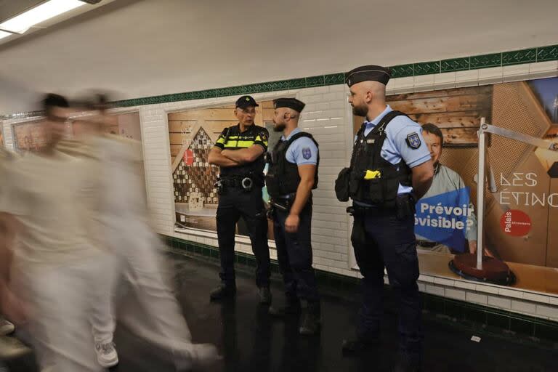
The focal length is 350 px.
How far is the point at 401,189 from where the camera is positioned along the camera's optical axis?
225cm

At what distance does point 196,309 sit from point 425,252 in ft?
7.33

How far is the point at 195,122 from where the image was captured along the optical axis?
15.8ft

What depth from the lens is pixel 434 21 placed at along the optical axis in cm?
277

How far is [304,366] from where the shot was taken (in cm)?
254

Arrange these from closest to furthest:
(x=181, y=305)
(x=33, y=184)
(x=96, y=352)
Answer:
1. (x=33, y=184)
2. (x=96, y=352)
3. (x=181, y=305)

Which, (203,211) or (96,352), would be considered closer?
(96,352)

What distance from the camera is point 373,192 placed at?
2.26 m

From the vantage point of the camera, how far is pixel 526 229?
8.91ft

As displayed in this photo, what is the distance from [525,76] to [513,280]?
1560 mm

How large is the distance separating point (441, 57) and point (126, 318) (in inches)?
128

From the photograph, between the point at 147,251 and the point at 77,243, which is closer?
the point at 77,243

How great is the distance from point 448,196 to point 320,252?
146 centimetres

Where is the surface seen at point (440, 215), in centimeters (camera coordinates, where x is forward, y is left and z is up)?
(305, -140, -25)

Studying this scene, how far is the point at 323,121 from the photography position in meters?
3.65

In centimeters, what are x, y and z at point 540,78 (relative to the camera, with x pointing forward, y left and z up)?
(252, -187, 77)

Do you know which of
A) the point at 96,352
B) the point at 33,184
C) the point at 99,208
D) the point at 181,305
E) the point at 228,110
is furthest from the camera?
the point at 228,110

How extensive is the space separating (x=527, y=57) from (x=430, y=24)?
0.73 metres

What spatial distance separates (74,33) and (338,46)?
3070 millimetres

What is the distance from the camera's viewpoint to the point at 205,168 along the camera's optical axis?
4840 millimetres

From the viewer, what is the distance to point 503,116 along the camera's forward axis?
2.70 metres

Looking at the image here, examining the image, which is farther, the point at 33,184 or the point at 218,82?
the point at 218,82

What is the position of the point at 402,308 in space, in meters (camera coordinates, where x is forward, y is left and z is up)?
(2.33, -0.81, -0.81)
